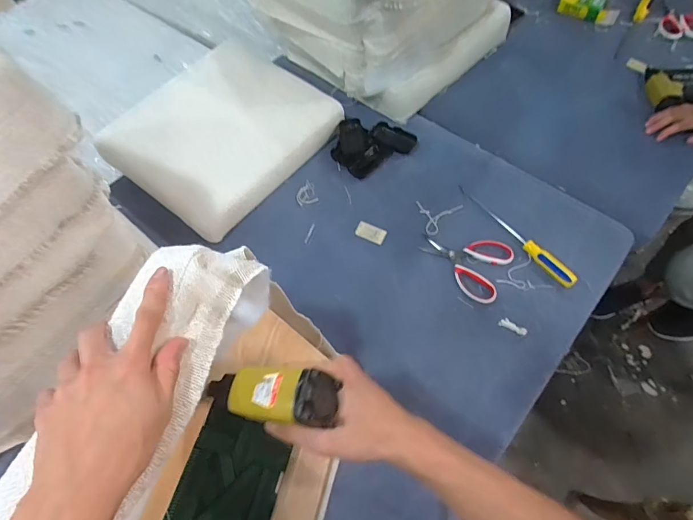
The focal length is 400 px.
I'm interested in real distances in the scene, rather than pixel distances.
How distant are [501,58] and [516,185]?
443mm

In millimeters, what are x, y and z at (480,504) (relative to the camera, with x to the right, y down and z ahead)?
(113, 205, 337)

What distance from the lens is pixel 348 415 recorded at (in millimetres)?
350

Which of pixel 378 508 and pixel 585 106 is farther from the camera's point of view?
pixel 585 106

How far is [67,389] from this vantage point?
30.1 cm

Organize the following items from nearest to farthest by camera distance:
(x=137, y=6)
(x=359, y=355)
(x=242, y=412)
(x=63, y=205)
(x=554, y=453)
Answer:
(x=242, y=412), (x=63, y=205), (x=359, y=355), (x=554, y=453), (x=137, y=6)

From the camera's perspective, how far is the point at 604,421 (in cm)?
135.5

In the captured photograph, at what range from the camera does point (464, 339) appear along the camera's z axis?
0.743 metres

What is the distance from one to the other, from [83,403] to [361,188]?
0.717 m

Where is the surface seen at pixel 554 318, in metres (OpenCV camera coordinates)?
(0.390, 0.109, 0.751)

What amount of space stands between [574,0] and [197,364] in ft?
4.771

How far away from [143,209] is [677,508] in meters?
1.309

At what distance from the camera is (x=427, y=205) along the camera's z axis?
2.921ft

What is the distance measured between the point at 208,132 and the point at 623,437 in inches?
62.12

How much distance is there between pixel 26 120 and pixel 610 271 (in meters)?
0.995

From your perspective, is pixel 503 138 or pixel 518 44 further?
pixel 518 44

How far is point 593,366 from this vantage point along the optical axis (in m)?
1.444

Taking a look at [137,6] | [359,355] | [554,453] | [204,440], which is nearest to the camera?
[204,440]

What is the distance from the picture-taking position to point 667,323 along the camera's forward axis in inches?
46.45

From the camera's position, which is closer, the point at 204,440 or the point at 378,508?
the point at 204,440

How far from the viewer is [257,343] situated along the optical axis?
474mm

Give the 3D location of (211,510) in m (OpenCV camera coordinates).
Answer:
(-0.148, 0.274, 0.439)

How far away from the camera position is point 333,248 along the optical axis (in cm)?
83.8
